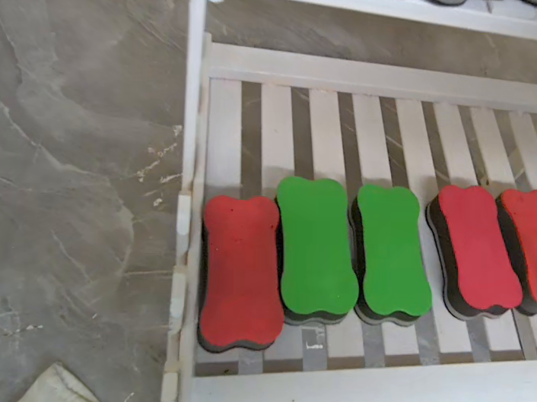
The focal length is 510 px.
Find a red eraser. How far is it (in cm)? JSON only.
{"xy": [243, 316], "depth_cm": 23.1}
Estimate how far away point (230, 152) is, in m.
0.298
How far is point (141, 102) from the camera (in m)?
0.454
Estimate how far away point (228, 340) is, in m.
0.224
